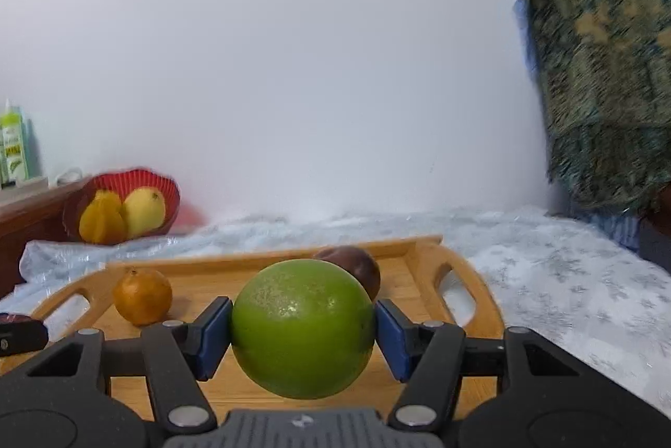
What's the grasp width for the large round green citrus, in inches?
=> 1.9 inches.
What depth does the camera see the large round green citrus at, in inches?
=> 4.5 inches.
